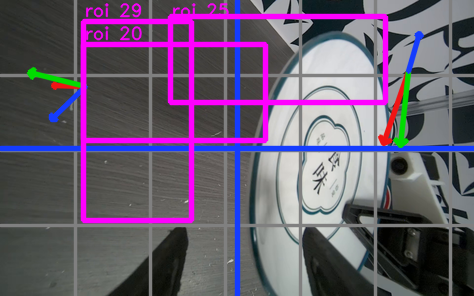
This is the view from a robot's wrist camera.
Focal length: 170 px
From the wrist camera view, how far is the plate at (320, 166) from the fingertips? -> About 9.0 cm
